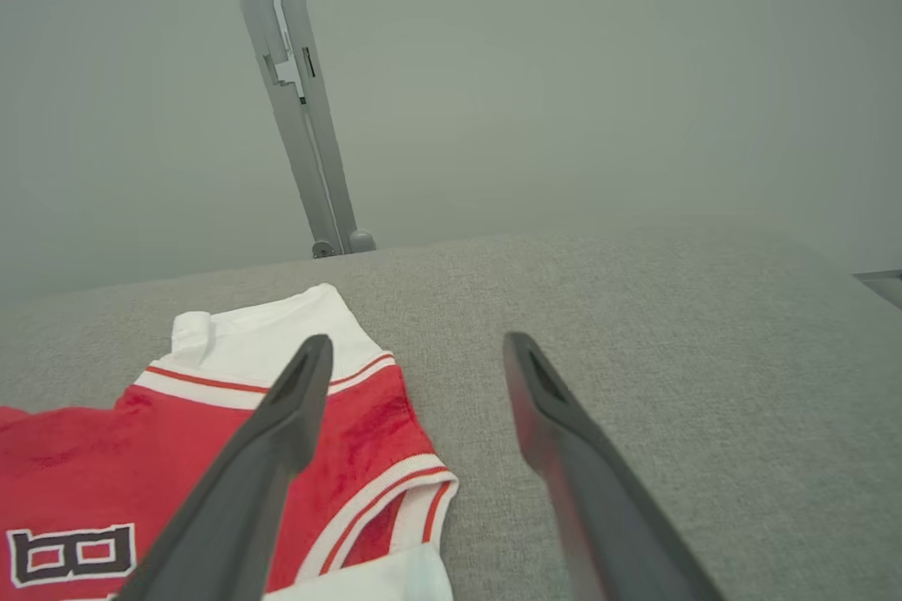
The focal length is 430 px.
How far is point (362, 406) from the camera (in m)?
0.22
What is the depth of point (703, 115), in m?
0.53
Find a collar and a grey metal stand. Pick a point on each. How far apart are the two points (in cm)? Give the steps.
Collar: at (383, 515), depth ≈ 18.2 cm
Grey metal stand: at (304, 130), depth ≈ 55.6 cm
Difference across the image ≈ 34.4 cm
Depth difference = 55.6 − 18.2 = 37.4 cm
Total distance = √(difference across the image² + depth difference²) = √(34.4² + 37.4²) = 50.8 cm
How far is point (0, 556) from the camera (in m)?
0.19
